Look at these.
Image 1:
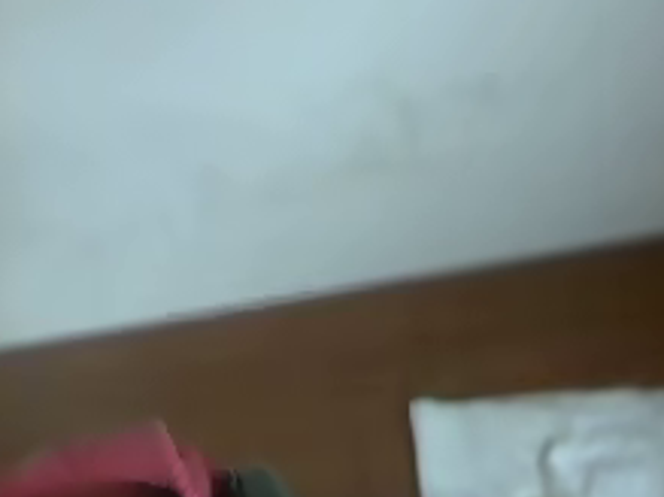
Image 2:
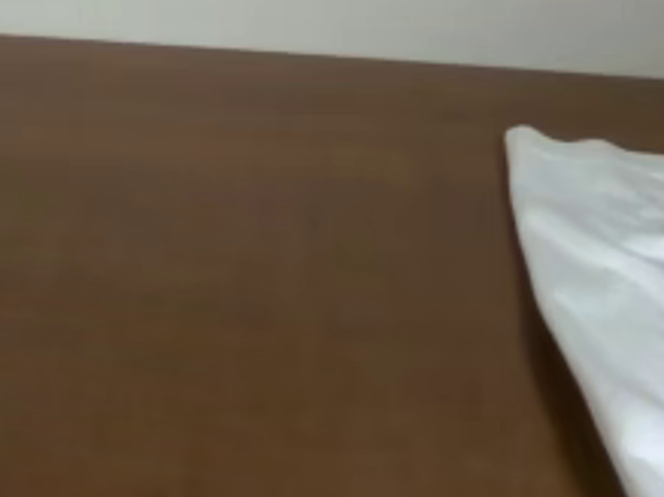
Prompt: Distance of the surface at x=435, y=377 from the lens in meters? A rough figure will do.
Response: The z-distance from the camera to the surface at x=435, y=377 is 0.38 meters.

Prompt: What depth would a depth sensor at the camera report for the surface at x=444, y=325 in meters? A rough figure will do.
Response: The surface at x=444, y=325 is at a depth of 0.41 meters.

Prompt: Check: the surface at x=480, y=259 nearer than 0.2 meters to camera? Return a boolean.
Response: False

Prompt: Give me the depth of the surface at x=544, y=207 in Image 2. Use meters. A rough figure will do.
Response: The surface at x=544, y=207 in Image 2 lies at roughly 0.48 meters from the camera.

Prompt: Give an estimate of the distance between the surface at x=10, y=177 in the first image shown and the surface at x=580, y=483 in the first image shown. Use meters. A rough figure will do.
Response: The surface at x=580, y=483 in the first image shown lies at a distance from the surface at x=10, y=177 in the first image shown of about 0.41 meters.

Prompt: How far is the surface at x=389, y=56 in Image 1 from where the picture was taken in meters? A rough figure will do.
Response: The camera sees the surface at x=389, y=56 in Image 1 at a depth of 0.58 meters.

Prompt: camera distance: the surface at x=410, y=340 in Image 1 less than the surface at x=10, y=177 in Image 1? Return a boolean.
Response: False

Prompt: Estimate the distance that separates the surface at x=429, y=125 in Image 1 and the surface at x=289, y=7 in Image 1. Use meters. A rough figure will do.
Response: A straight line from the surface at x=429, y=125 in Image 1 to the surface at x=289, y=7 in Image 1 would be 0.14 meters long.

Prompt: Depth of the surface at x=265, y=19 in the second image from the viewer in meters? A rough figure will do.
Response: Seen from the camera, the surface at x=265, y=19 in the second image lies at a depth of 0.61 meters.

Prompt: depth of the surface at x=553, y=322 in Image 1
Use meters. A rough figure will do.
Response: The estimated depth of the surface at x=553, y=322 in Image 1 from the camera is 0.74 meters.

